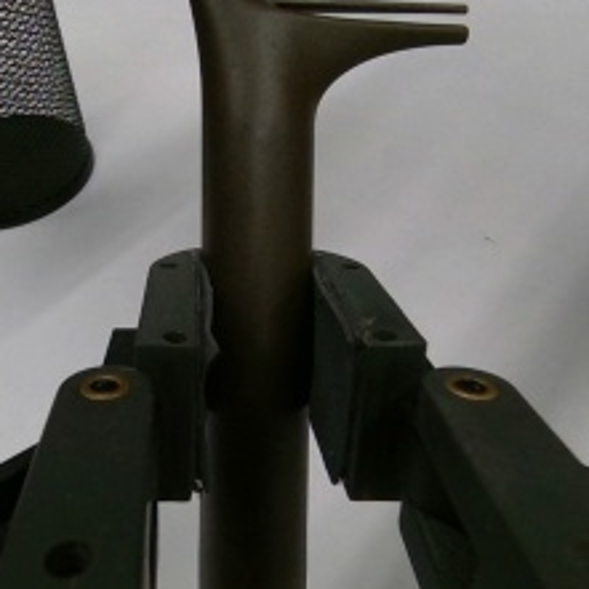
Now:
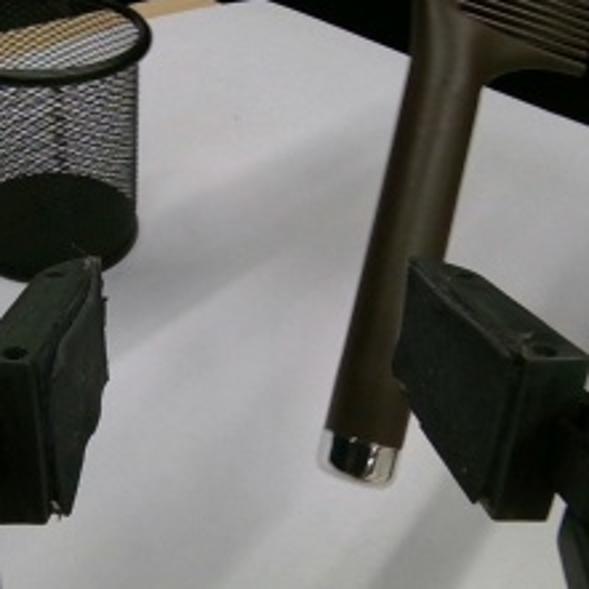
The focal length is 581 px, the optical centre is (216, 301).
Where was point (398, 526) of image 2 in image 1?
hidden
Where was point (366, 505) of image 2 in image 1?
hidden
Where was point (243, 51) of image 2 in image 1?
out of view
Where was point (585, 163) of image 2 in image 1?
out of view
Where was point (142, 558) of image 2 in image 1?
hidden
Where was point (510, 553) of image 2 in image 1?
hidden
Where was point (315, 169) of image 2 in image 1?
hidden
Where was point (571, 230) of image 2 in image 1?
[583, 90]
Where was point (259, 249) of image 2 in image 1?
hidden
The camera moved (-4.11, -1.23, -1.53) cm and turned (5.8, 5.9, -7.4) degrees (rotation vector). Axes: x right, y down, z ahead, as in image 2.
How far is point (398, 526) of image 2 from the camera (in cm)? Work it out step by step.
Same point in image 1: hidden, so can't triangulate
Estimated depth: about 19.6 cm
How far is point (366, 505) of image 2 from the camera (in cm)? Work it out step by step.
Same point in image 1: hidden, so can't triangulate
Estimated depth: about 20.1 cm
